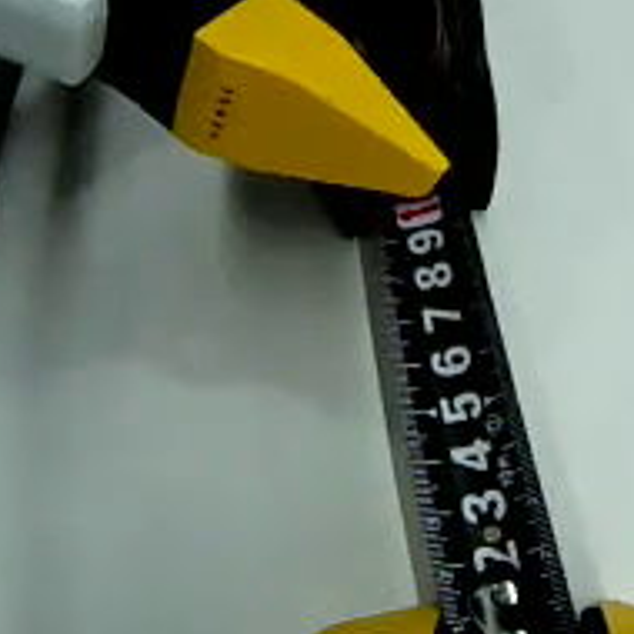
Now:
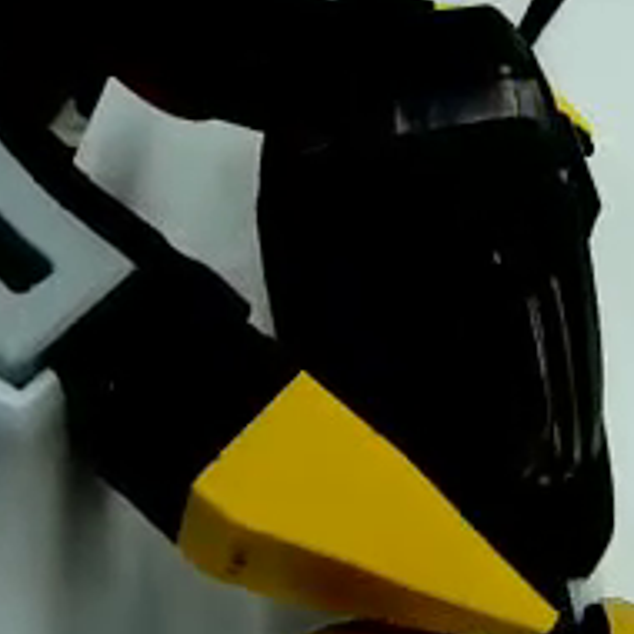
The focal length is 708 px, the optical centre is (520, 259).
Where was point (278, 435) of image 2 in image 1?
[241, 17]
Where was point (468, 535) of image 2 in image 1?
[371, 97]
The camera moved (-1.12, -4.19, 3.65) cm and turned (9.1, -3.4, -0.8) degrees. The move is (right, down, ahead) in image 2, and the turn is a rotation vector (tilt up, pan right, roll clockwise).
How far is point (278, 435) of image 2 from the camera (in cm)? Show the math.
Same point in image 1: (241, 17)
Lens distortion: too large to triangulate
Depth by eye ≈ 7.3 cm
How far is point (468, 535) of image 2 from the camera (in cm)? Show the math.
Same point in image 1: (371, 97)
Lens distortion: too large to triangulate
Depth by eye ≈ 8.0 cm
